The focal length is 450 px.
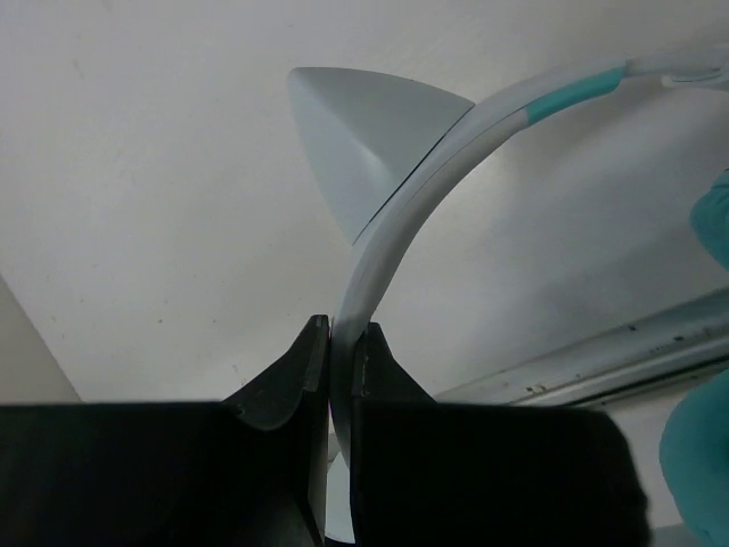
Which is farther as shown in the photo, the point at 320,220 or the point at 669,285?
the point at 320,220

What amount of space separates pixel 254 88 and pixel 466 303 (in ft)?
0.668

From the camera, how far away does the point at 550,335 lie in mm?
267

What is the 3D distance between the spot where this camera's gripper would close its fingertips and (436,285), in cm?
15.0

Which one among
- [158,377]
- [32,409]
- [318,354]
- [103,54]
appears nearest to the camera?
[32,409]

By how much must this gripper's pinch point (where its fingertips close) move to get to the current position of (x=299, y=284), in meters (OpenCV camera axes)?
(-0.043, -0.012, 0.189)

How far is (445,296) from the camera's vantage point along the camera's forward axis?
29.0 cm

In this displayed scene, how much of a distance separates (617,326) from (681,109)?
11.4 cm

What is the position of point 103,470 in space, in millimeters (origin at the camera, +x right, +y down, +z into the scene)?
(-18, 13, 31)

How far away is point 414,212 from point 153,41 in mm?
317

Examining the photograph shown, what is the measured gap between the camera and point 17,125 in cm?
43.0

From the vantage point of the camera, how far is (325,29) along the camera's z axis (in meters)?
0.271

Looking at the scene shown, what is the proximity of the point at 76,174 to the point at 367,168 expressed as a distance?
404 mm

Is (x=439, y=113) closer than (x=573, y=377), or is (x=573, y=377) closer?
(x=439, y=113)

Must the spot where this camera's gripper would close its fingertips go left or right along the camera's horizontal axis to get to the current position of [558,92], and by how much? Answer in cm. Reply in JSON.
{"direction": "right", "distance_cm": 5.5}

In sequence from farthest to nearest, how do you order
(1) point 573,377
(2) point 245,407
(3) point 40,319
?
(3) point 40,319
(1) point 573,377
(2) point 245,407

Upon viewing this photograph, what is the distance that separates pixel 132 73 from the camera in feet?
1.144

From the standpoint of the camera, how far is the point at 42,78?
39.5 cm

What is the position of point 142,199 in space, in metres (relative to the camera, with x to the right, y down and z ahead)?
(-0.192, -0.067, 0.385)

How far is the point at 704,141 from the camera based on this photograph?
208mm

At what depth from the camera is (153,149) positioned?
36.3 centimetres

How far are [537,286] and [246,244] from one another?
214 mm

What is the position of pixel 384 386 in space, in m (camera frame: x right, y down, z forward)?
(0.004, 0.021, 0.086)

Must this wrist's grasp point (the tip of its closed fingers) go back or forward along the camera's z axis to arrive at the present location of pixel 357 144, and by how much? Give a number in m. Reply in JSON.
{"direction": "back", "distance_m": 0.027}

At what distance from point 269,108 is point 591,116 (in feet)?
0.656

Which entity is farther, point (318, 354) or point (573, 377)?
point (573, 377)

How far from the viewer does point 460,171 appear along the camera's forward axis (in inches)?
4.55
